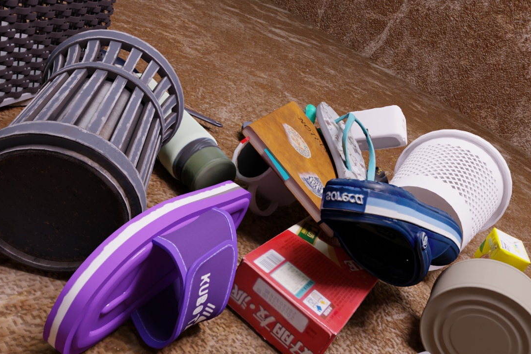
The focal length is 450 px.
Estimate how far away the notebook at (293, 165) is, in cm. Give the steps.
Opposite edges: (244, 127), (333, 235)
True span across the line of sight ~ 18.9 cm
Apparent span = sqrt((333 - 244)**2 + (235 - 127)**2) = 140 px
Depth = focal length * true span / apparent span = 450 * 18.9 / 140 = 60.8 cm
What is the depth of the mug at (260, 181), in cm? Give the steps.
Opposite edges: (241, 140), (290, 204)
True span across the line of sight ~ 11.3 cm
Apparent span = sqrt((290 - 241)**2 + (204 - 140)**2) = 81 px
Depth = focal length * true span / apparent span = 450 * 11.3 / 81 = 62.8 cm
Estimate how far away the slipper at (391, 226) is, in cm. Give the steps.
Opposite edges: (323, 188), (454, 261)
True span across the line of sight ~ 16.2 cm
Apparent span = sqrt((454 - 323)**2 + (261 - 188)**2) = 150 px
Depth = focal length * true span / apparent span = 450 * 16.2 / 150 = 48.6 cm
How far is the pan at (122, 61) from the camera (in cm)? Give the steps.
Opposite edges: (101, 50), (218, 127)
True span across the line of sight ~ 24.2 cm
Apparent span = sqrt((218 - 101)**2 + (127 - 50)**2) = 140 px
Depth = focal length * true span / apparent span = 450 * 24.2 / 140 = 77.8 cm
